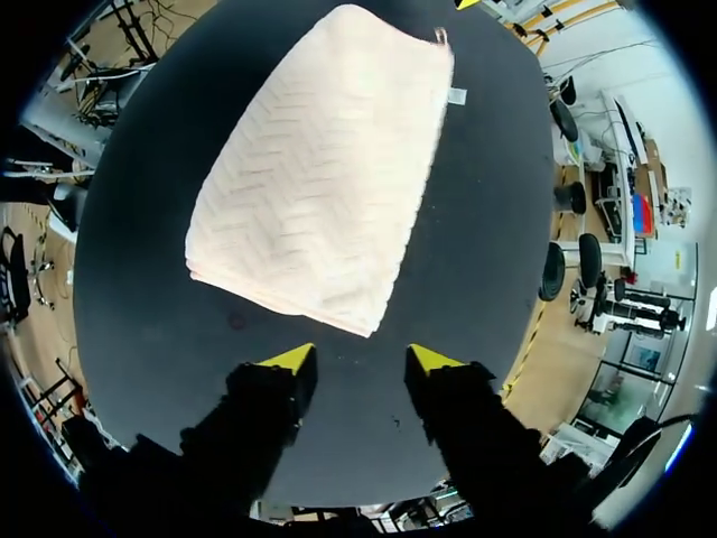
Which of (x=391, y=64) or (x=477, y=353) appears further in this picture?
(x=477, y=353)

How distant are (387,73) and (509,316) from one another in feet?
1.162

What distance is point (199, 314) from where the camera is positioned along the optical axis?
7.49 inches

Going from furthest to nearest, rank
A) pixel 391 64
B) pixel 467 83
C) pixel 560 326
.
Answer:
pixel 560 326 > pixel 467 83 > pixel 391 64

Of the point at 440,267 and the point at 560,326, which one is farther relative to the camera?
the point at 560,326

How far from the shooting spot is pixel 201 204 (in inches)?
6.04

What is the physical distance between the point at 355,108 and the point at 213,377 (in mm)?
305

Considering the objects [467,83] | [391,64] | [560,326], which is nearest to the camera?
[391,64]

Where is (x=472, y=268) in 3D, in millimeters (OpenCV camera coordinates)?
(133, 2, 269)

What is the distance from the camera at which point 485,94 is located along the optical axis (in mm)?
263

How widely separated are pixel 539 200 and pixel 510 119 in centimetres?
14.5

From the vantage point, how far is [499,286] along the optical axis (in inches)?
11.27

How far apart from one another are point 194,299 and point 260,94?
206 mm

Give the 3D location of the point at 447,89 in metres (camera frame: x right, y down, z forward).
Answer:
(0.099, -0.211, 0.208)

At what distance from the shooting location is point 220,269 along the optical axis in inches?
6.05

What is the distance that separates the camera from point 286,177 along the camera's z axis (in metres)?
0.167

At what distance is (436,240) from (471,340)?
0.143 m

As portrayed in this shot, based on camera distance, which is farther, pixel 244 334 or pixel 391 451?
pixel 391 451

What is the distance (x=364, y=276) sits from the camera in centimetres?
19.0

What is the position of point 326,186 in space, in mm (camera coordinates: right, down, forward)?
(-30, -63, 177)

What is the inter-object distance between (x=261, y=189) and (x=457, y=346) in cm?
27.9

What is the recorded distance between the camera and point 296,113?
16.5 centimetres

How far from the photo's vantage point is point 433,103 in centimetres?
20.5
